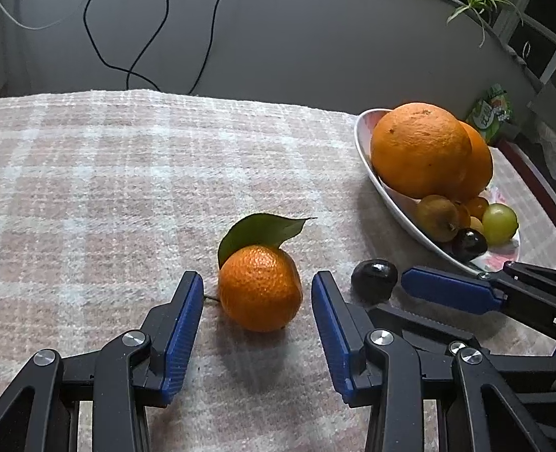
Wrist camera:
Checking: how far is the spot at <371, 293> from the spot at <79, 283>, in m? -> Somewhere around 0.144 m.
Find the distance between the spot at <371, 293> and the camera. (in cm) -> I'd say 15.7 cm.
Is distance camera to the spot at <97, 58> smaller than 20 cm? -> no
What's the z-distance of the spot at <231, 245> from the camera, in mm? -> It's about 135 mm away.
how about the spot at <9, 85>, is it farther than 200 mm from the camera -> yes
